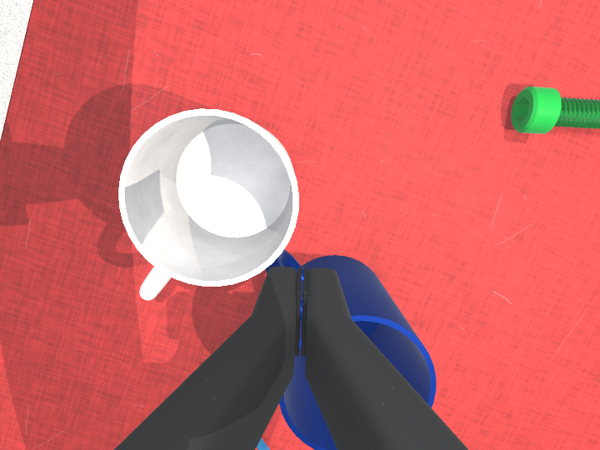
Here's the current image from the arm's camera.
To line up with the bolt, the gripper must shift right.
To aim the arm at point (392, 362), jog it 2.3 inches right and 4.5 inches down.
Seen from the wrist camera, the bolt sits off the gripper axis vertically, at 1.9 inches up.
The arm's lateral step to align the jaws with the mug at (207, 199) is 2.8 inches left.
Lining up the fingers on point (587, 47) means moving them 7.9 inches right and 3.5 inches up.
Aiming the tool tip at point (28, 392) without moving forward requires 8.7 inches left and 6.7 inches down.
The forward offset of the bolt from the gripper's fingertips along the gripper's pointing direction is 6.7 inches.
